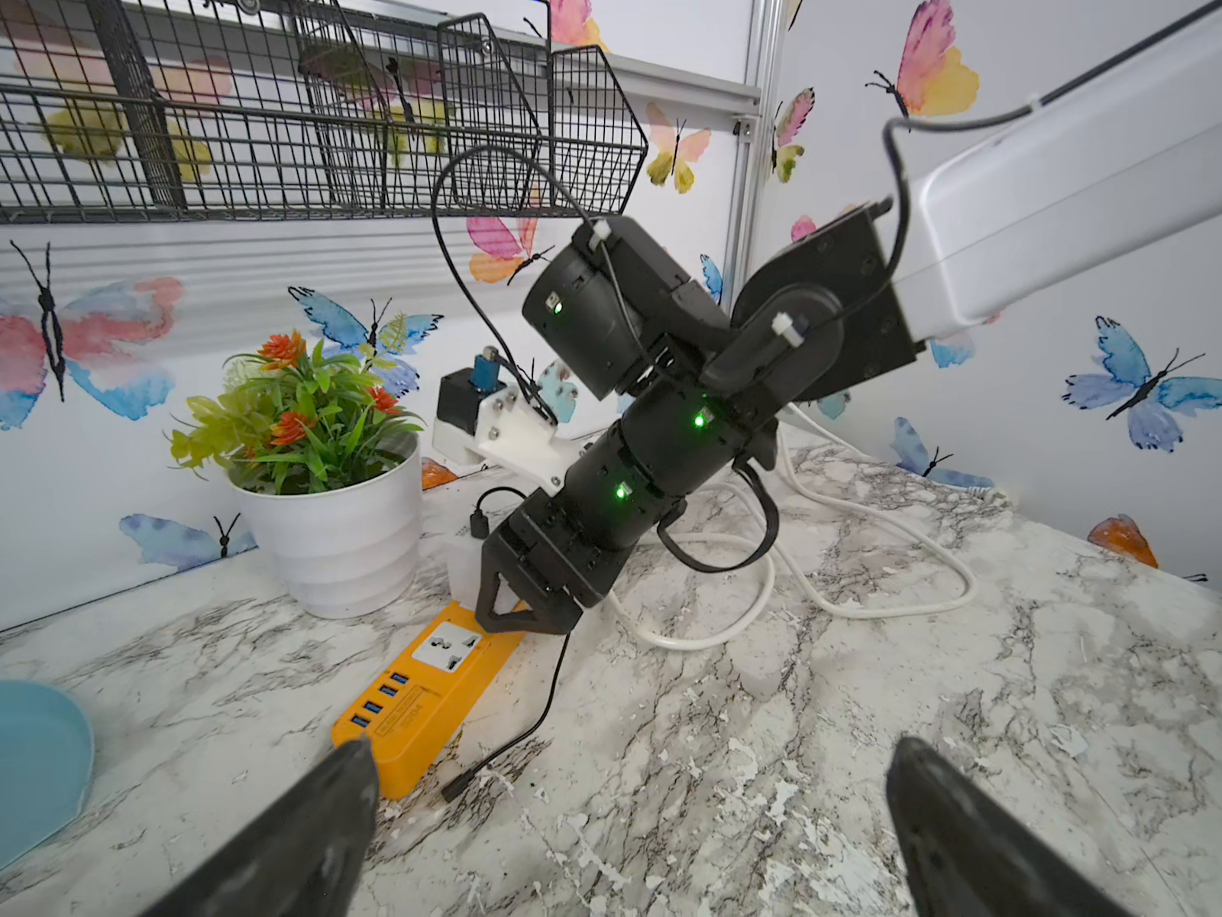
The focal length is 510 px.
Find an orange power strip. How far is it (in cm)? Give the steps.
Location: (422, 699)
Endpoints: (390, 666), (463, 722)
Span in pixels = √((463 - 390)² + (722 - 666)²) = 92 px
True span ≈ 5.7 cm
Distance = focal length × true span / span in pixels = 510 × 5.7 / 92 = 31.6 cm
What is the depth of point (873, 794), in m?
0.30
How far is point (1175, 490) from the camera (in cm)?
51.8
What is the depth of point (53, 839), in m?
0.26
